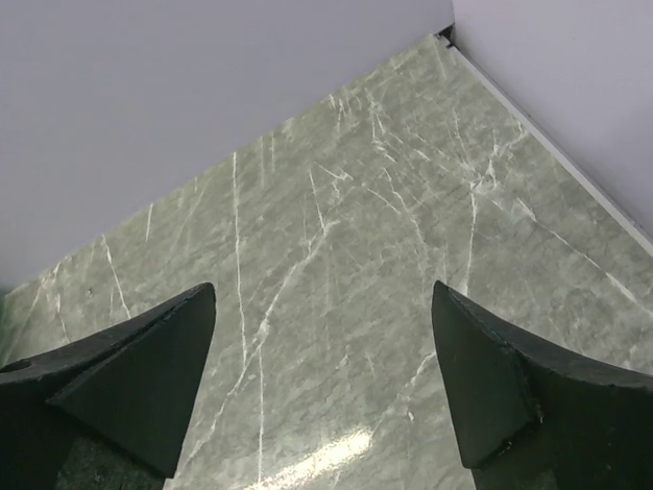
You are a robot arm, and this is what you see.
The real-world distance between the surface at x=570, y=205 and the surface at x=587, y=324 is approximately 12.0 centimeters.
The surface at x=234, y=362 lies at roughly 46.4 centimeters from the camera.
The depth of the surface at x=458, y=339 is 11.4 centimeters.
